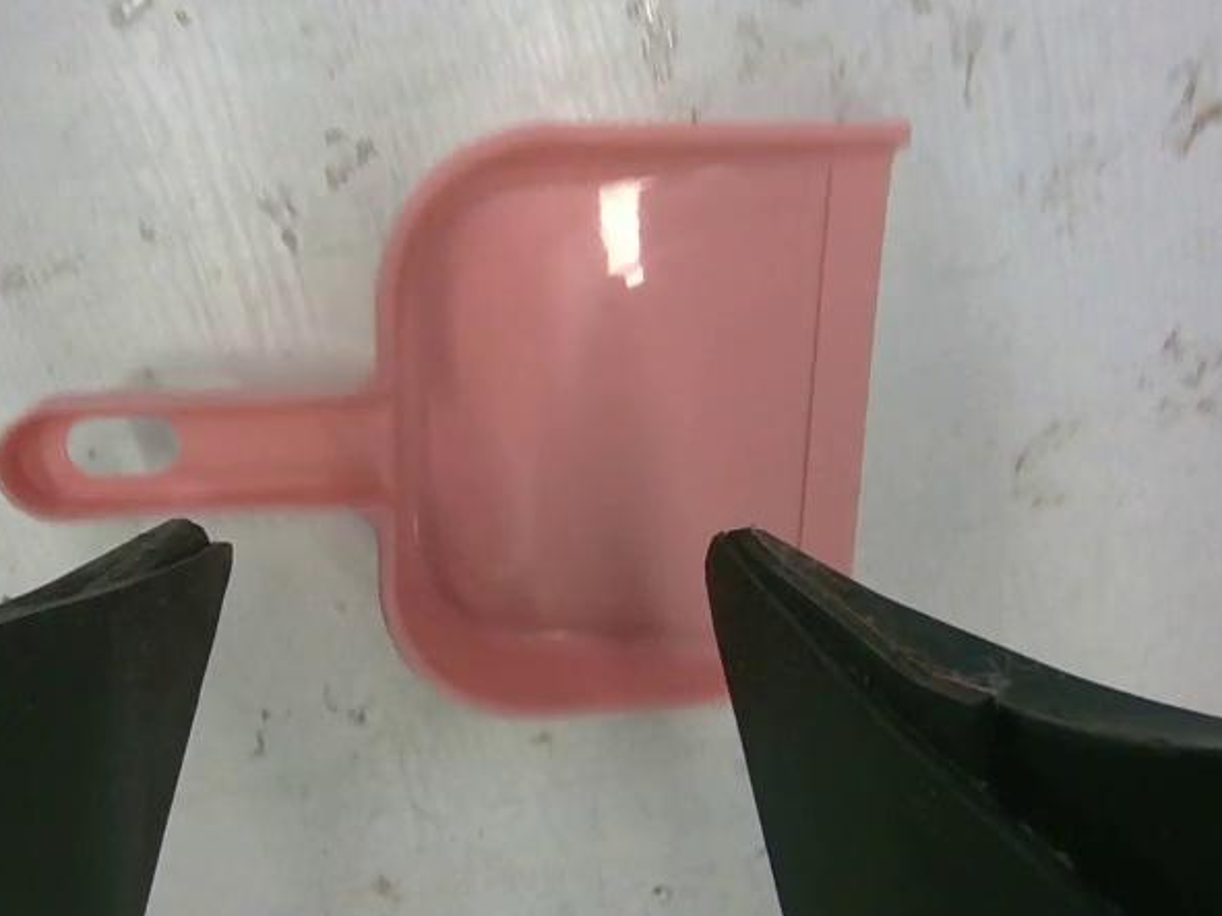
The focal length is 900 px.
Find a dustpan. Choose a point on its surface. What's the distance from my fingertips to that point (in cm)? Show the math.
Where the fingertips would meet: at (461, 537), depth ≈ 14.9 cm
Dustpan: at (611, 402), depth ≈ 23.0 cm
Forward = object depth - fingertip depth = 23.0 - 14.9 = 8.1 cm
Right of the fingertips ≈ 3.7 cm
Down from the fingertips ≈ -2.4 cm
Total distance = √(forward² + right² + down²) = √(8.1² + 3.7² + (-2.4)²) = 9.2 cm
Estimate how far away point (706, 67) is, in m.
0.212
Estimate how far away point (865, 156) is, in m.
0.217
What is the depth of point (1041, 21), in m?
0.211
